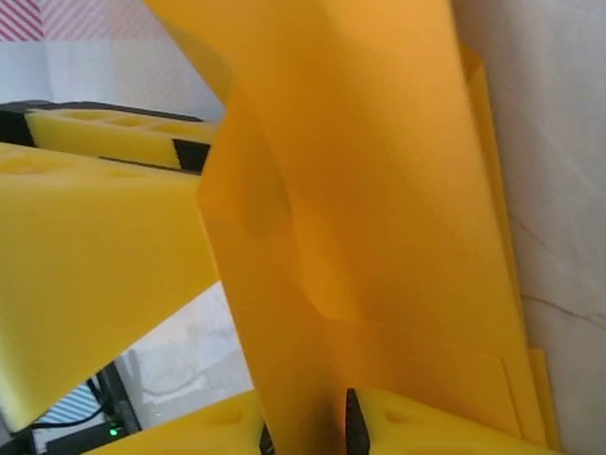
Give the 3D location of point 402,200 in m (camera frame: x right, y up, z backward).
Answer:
(0.015, 0.004, -0.077)

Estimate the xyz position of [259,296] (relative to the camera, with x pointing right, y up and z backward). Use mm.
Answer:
(-7, -11, -82)

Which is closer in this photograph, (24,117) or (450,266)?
(450,266)

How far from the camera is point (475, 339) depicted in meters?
0.074

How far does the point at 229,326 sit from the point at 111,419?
318 millimetres

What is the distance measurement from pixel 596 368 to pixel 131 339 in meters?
0.061

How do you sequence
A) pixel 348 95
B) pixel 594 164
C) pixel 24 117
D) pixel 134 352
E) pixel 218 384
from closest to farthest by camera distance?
pixel 594 164
pixel 348 95
pixel 24 117
pixel 218 384
pixel 134 352

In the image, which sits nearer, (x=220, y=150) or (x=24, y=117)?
(x=220, y=150)

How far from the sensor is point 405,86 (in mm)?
71

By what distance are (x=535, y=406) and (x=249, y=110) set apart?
0.220ft

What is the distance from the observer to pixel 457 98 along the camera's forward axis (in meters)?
0.066

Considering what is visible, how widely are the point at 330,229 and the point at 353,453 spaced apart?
3.6cm

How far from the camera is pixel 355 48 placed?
0.077 meters

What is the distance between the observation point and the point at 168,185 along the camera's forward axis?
0.075 m

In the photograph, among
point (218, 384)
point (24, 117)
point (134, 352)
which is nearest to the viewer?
point (24, 117)

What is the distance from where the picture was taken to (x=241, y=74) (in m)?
0.099

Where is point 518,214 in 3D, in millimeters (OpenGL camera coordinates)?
(28, 2, -68)

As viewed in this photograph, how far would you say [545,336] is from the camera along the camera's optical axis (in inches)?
2.67

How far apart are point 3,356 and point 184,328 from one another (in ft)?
0.556

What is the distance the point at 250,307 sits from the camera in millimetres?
80

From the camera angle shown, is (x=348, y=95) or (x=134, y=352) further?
(x=134, y=352)

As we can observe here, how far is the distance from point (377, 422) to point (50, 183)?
0.057 meters

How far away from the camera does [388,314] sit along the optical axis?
8.6cm
